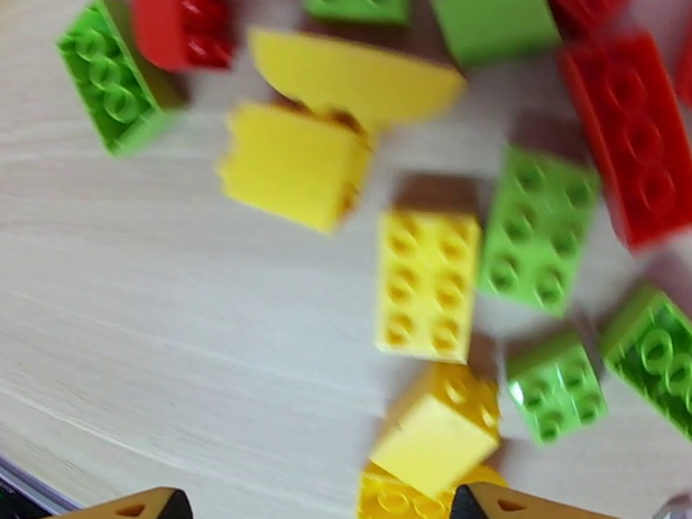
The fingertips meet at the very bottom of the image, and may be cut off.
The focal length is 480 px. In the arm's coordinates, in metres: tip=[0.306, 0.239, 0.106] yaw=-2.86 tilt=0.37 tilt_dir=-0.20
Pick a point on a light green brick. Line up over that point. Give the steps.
Light green brick: at (494, 20)
Going straight down, the gripper lands at: (394, 354)
Error right in the picture ≈ 0.028 m
Error up in the picture ≈ 0.107 m
Picture right, in the arm's axes = (cos(yaw), sin(yaw)) = (cos(-2.86), sin(-2.86)) = (-0.961, -0.278)
Picture up, in the arm's axes = (-sin(yaw), cos(yaw)) = (0.278, -0.961)
Move = error right × picture right + error up × picture up = 0.028 × (-0.961, -0.278) + 0.107 × (0.278, -0.961) = (0.003, -0.111) m
New position = tip + move = (0.306, 0.239) + (0.003, -0.111) = (0.309, 0.128) m
Distance to move = √(0.003² + (-0.111)²) = 0.111 m
Lined up before moving (within 0.02 m)? 0.111 ≥ 0.02, so no
